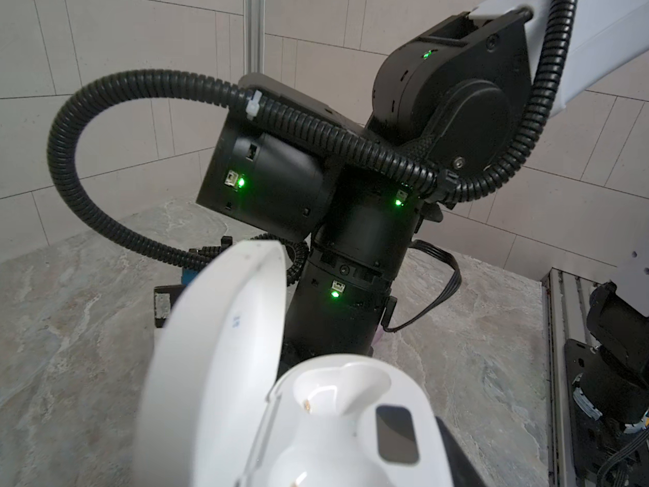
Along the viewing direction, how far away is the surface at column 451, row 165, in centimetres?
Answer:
16.2 centimetres
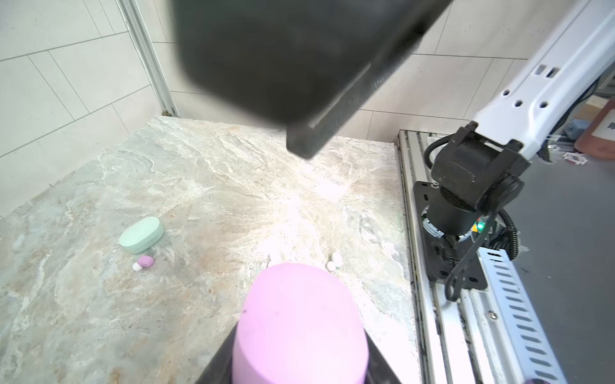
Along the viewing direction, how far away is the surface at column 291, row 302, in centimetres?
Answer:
7.2 centimetres
